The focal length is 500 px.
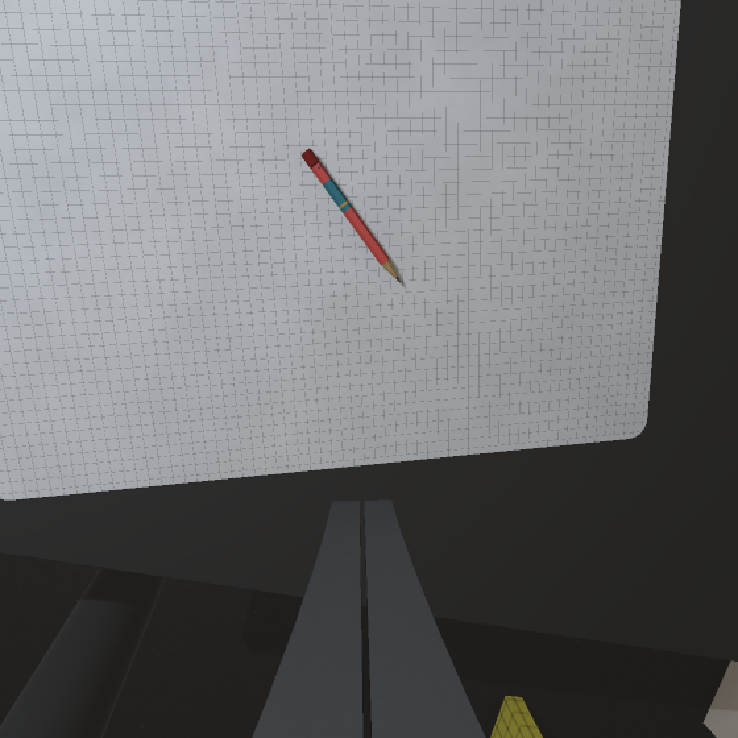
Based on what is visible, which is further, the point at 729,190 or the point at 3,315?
the point at 729,190

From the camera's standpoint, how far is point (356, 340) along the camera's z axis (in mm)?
392

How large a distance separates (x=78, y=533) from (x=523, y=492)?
366mm

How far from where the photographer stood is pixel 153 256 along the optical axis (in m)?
0.357

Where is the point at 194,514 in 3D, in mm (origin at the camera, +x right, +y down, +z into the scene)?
(-140, 116, 402)

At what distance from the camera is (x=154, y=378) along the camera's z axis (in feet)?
1.231

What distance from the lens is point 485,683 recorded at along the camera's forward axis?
1.538 metres

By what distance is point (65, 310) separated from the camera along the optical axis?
35.6 centimetres

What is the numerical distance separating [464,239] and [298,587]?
1.045 ft

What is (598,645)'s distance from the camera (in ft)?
5.159

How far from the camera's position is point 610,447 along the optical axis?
446 mm

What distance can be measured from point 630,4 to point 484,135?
0.467ft

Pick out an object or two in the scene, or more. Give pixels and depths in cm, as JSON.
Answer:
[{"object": "pencil", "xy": [348, 211], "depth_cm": 36.3}]

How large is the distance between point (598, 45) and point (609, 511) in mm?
384

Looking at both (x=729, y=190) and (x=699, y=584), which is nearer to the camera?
(x=729, y=190)

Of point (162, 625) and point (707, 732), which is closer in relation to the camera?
point (162, 625)

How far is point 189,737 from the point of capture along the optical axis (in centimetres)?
142.3

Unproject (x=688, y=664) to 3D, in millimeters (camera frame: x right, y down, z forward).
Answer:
(1044, 967, 1645)
